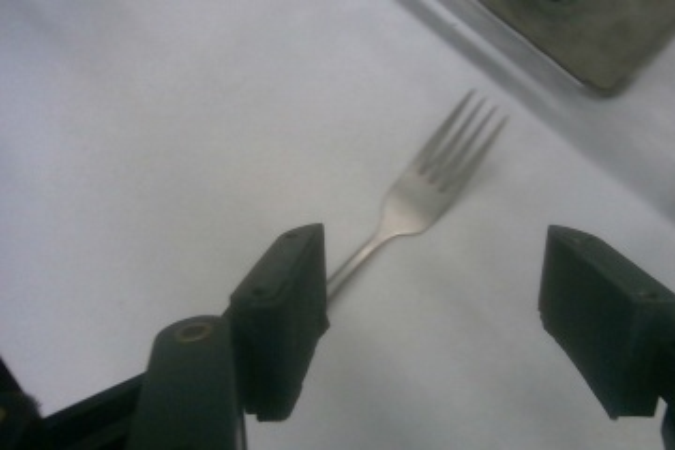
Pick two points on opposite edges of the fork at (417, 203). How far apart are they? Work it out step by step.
True span ≈ 2.4 cm
Edge pixels: (393, 184), (437, 218)
Apparent span = √((437 − 393)² + (218 − 184)²) = 56 px
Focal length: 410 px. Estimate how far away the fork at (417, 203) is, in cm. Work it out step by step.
Distance = focal length × true span / apparent span = 410 × 2.4 / 56 = 17.6 cm
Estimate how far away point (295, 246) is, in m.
0.088
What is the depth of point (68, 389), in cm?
17.5
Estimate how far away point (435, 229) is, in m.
0.170
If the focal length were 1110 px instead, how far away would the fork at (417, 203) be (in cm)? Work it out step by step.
Distance = focal length × true span / apparent span = 1110 × 2.4 / 56 = 47.6 cm
